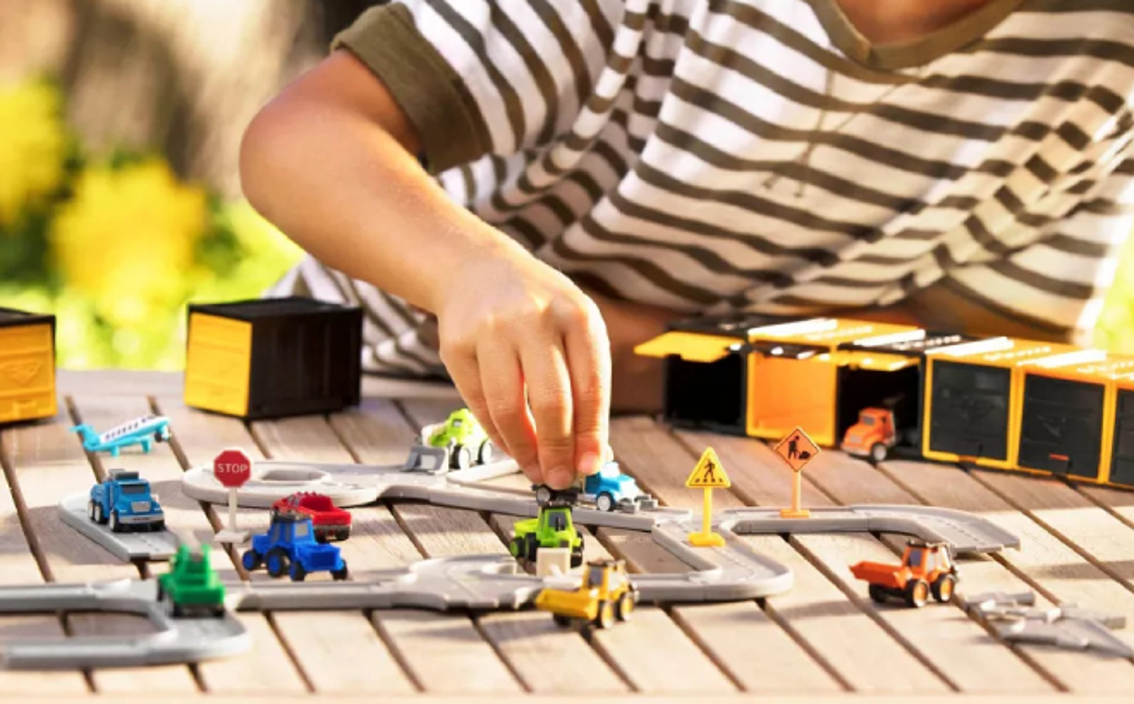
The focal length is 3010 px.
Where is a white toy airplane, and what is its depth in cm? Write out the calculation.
Position in the image: (126, 435)
Edge pixels: (83, 442), (169, 428)
Size in the image = sqrt((169 - 83)^2 + (442 - 428)^2) = 87 px
Physical size ≈ 4.3 cm
Depth = focal length * physical size / size in the image = 3010 * 4.3 / 87 = 148.8 cm
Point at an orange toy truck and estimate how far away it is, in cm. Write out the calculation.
Position in the image: (913, 576)
Edge pixels: (854, 576), (956, 570)
Size in the image = sqrt((956 - 854)^2 + (576 - 570)^2) = 102 px
Physical size ≈ 4.2 cm
Depth = focal length * physical size / size in the image = 3010 * 4.2 / 102 = 123.9 cm
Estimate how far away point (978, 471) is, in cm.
148.6
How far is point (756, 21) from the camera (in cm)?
157.6
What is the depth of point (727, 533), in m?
1.340
